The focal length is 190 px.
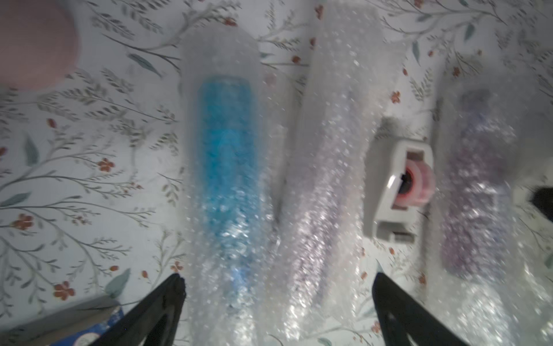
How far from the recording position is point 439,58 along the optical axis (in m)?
0.27

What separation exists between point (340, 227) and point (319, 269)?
0.138 ft

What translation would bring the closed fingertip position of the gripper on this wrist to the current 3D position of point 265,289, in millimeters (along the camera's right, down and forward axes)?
(-10, 50, 83)

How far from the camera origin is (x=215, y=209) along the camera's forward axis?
16.9 centimetres

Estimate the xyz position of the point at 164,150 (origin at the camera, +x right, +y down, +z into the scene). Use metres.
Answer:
(-0.124, -0.024, 0.215)

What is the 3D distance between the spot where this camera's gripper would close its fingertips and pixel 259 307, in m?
0.10

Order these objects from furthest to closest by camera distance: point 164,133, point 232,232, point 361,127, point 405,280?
1. point 405,280
2. point 164,133
3. point 361,127
4. point 232,232

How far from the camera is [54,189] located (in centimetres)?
19.8

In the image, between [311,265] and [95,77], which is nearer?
[311,265]

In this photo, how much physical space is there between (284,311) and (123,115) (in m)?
0.25

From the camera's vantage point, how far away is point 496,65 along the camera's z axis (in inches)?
11.36

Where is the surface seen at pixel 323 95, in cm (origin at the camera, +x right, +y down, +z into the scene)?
(4.6, -7.1, 19.0)

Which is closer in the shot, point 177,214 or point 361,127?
point 361,127

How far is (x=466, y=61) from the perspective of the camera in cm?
28.0

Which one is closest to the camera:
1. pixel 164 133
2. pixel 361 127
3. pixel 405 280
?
pixel 361 127

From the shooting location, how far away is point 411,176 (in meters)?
0.20

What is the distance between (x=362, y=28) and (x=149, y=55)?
0.754 feet

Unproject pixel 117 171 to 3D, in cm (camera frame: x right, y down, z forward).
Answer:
(-17.0, -0.1, 20.8)

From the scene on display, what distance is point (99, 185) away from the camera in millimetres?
205

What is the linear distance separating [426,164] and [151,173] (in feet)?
0.98

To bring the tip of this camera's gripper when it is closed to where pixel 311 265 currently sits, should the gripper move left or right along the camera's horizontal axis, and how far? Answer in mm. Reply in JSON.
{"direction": "right", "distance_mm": 32}

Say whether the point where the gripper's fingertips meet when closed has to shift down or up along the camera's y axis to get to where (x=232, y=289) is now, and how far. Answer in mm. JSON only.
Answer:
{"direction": "down", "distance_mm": 43}

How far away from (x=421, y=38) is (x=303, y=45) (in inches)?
6.78

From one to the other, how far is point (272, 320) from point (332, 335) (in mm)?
120

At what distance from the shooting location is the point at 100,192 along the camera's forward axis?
0.20m

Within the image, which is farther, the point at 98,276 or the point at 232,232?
the point at 98,276

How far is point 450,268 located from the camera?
0.27 metres
